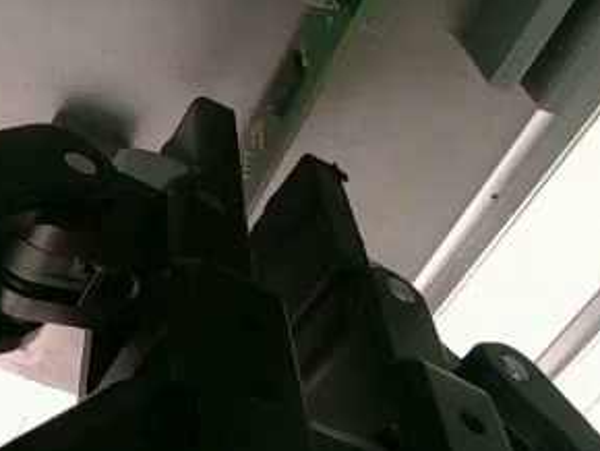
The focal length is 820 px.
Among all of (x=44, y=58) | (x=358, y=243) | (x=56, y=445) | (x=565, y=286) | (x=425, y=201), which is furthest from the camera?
(x=565, y=286)

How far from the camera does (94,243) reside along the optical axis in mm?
107

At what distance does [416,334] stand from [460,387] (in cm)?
1.7

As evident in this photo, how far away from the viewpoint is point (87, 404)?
0.08 m

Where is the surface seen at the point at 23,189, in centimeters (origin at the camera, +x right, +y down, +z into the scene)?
(-3.5, -0.5, 10.1)

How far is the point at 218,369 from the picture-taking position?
0.08 meters

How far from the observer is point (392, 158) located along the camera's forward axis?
17.6 centimetres

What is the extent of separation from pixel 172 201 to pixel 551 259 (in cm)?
11.6

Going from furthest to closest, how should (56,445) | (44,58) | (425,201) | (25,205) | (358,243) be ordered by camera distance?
(425,201)
(44,58)
(358,243)
(25,205)
(56,445)

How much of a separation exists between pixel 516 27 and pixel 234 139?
51mm

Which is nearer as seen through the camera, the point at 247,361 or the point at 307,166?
the point at 247,361

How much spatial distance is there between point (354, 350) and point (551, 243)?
9.9 cm

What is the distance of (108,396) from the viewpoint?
83mm

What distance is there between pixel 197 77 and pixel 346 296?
0.06 meters

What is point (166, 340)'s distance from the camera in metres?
0.09

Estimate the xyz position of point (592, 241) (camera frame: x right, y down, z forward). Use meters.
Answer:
(0.068, 0.004, 0.200)

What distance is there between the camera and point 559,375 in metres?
0.22

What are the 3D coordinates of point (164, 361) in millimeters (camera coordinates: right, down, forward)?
(-15, 15, 91)

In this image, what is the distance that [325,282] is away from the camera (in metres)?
0.13

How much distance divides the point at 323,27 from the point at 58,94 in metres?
0.06

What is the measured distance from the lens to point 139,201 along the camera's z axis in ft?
0.39

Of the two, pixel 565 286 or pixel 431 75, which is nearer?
pixel 431 75

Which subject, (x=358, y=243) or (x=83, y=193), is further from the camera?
(x=358, y=243)
